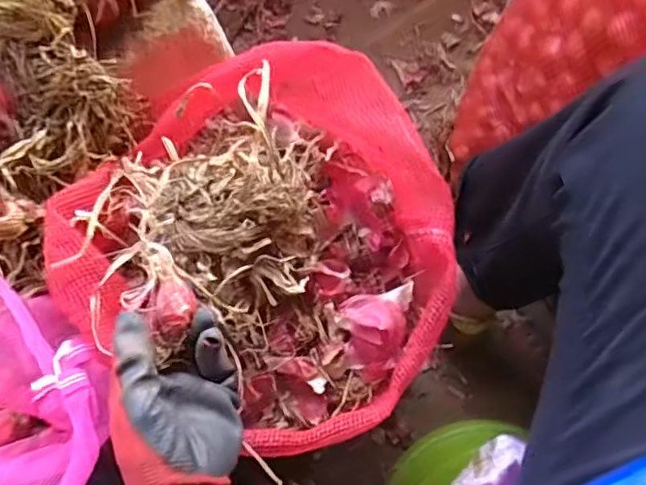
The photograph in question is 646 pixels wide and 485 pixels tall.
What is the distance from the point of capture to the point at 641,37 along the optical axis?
17.34 inches

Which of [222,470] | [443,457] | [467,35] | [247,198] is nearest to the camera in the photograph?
[222,470]

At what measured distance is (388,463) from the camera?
2.449ft

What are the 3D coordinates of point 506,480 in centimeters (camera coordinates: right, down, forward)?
(15.0, 19.4, 44.9)

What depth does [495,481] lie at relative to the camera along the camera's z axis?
45.3 cm

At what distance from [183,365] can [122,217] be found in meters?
0.150

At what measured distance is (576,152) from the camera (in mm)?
385

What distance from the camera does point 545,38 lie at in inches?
22.61

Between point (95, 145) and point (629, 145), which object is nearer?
point (629, 145)

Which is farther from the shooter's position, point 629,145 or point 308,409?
point 308,409

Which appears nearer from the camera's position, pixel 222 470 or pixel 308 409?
pixel 222 470

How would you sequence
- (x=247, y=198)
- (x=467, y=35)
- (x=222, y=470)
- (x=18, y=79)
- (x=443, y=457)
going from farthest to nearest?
(x=467, y=35), (x=443, y=457), (x=18, y=79), (x=247, y=198), (x=222, y=470)

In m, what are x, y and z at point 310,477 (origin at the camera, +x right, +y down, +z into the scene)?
(-0.017, 0.316, 0.741)

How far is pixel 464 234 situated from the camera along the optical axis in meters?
0.649

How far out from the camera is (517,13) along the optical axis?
2.125ft

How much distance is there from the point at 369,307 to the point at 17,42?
374 millimetres

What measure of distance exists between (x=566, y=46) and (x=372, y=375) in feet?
1.232

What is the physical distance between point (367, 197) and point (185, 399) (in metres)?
0.229

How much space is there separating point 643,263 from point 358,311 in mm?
209

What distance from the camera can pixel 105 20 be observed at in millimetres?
541

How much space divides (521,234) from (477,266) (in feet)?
0.487

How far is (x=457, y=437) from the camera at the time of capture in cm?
68.5

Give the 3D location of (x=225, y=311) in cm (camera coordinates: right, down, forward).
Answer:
(-7.4, 5.2, 42.0)
